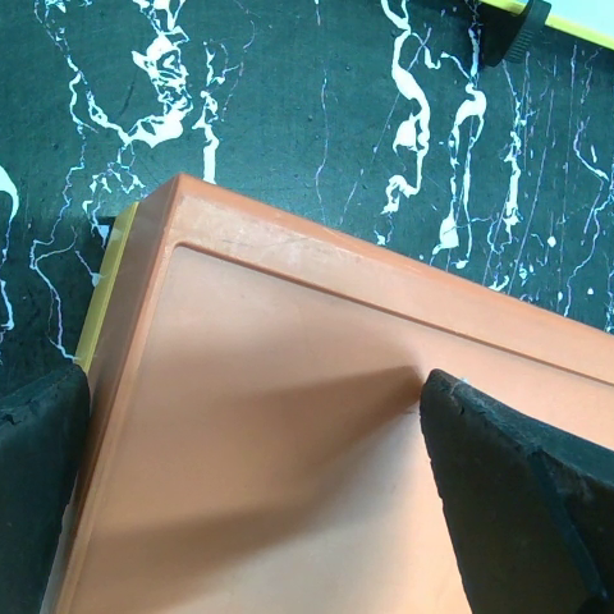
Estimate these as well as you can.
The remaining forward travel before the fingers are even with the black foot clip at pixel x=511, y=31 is 22.5 cm.
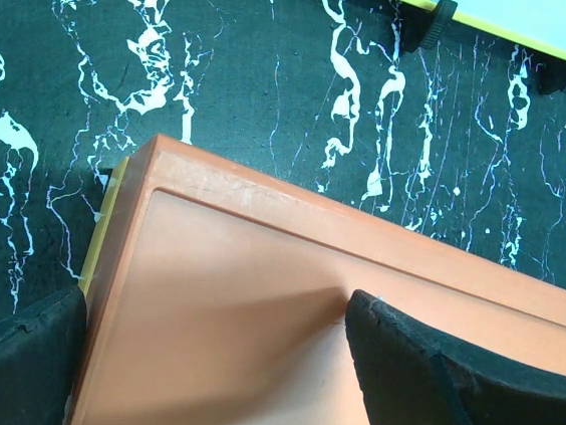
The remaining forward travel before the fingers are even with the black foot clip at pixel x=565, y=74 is 24.5 cm.
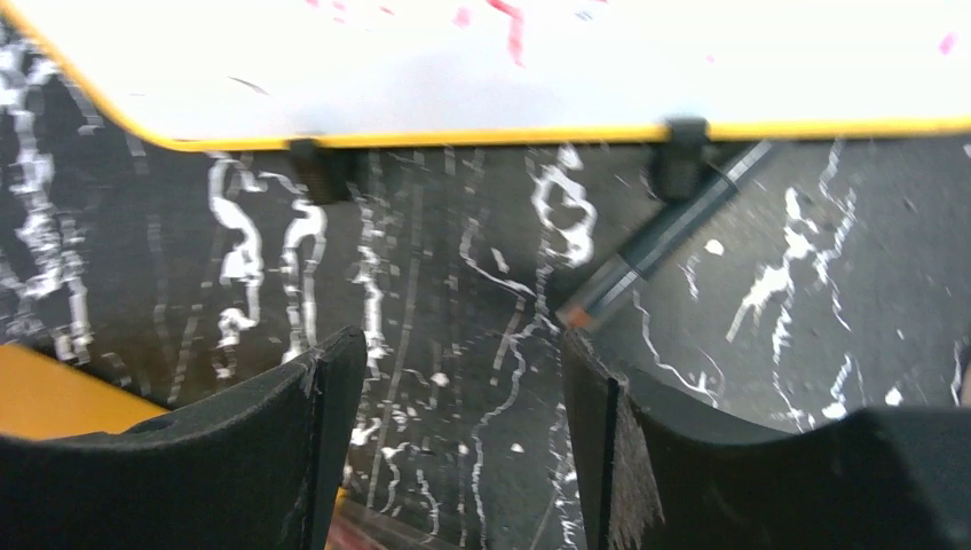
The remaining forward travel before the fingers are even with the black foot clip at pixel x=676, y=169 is 6.5 cm.
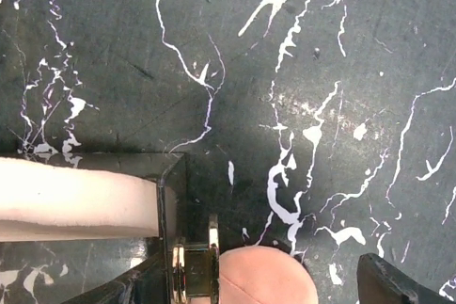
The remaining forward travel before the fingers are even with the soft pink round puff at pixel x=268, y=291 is 0.9 cm.
